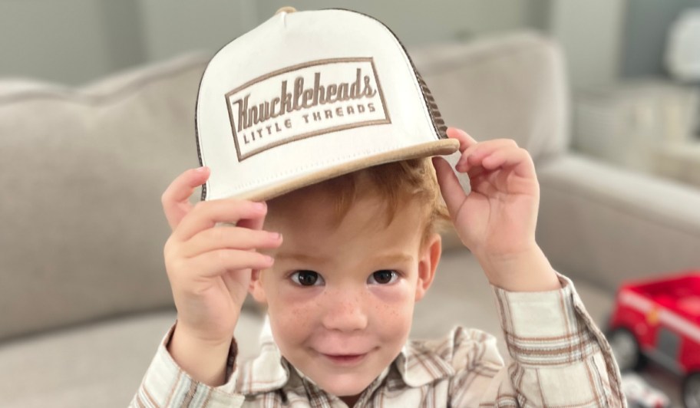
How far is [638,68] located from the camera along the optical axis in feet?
5.86

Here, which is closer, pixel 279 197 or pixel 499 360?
pixel 279 197

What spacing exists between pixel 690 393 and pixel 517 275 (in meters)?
0.49

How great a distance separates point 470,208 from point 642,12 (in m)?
1.54

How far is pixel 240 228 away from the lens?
0.38 meters

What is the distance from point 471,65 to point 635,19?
2.84ft

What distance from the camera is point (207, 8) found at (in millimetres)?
720

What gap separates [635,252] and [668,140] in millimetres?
627

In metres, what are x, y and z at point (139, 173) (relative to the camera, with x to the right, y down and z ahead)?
(-0.28, -0.04, 0.91)

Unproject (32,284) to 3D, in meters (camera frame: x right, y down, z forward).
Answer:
(-0.42, 0.11, 0.89)

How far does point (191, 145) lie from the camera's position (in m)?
0.63

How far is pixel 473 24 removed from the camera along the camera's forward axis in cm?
124

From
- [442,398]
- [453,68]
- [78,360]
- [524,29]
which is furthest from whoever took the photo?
[524,29]

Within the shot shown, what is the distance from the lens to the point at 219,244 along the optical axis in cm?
38

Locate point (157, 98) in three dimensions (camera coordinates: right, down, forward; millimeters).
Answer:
(-272, -149, 948)

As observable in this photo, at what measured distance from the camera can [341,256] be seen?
44 cm

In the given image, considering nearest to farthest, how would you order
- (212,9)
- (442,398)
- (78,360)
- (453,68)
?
1. (442,398)
2. (212,9)
3. (78,360)
4. (453,68)

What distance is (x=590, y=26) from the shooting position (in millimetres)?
1648

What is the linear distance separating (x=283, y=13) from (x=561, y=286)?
0.26m

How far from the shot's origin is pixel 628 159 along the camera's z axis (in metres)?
1.51

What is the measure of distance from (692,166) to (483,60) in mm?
611

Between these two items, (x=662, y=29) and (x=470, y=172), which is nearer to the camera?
(x=470, y=172)

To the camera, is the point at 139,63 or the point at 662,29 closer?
the point at 139,63
